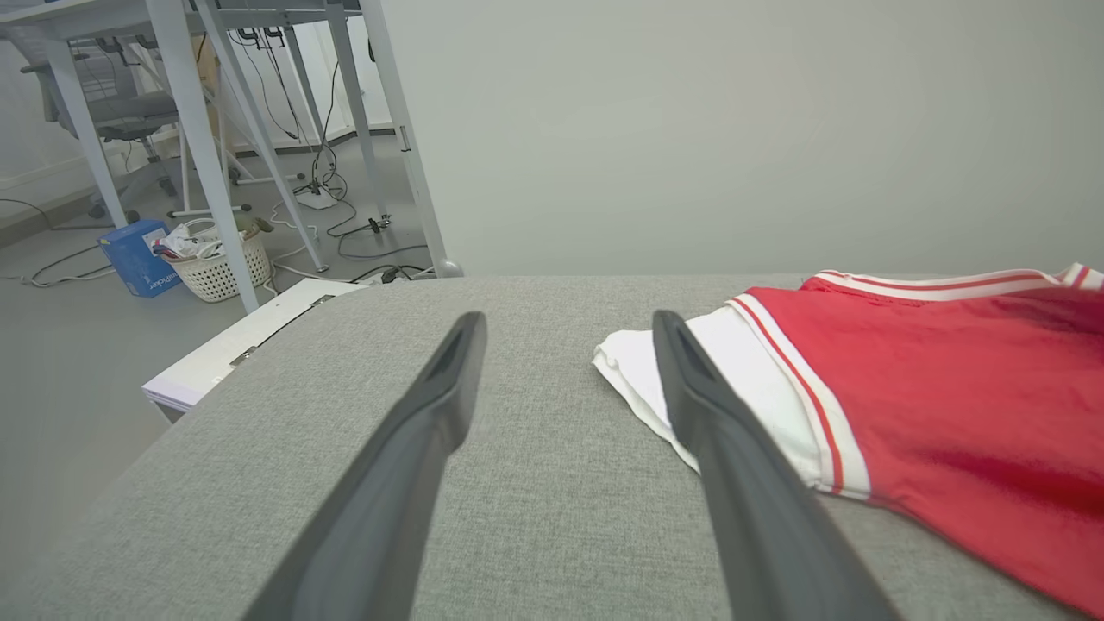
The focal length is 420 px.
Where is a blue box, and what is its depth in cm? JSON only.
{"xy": [139, 260], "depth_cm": 114.9}
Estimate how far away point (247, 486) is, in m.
0.22
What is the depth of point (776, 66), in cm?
43.6
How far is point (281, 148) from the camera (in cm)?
243.4
